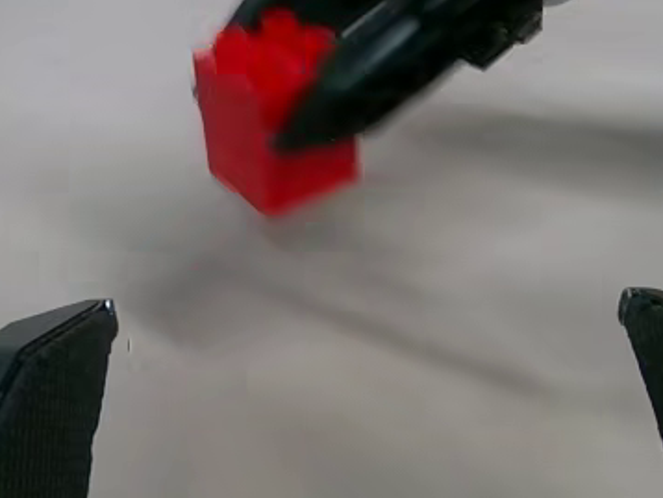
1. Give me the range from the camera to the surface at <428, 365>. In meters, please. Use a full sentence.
The distance between the lens and the surface at <428, 365> is 0.205 m.
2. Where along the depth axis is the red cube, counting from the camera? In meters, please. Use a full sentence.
The z-distance from the camera to the red cube is 0.180 m.
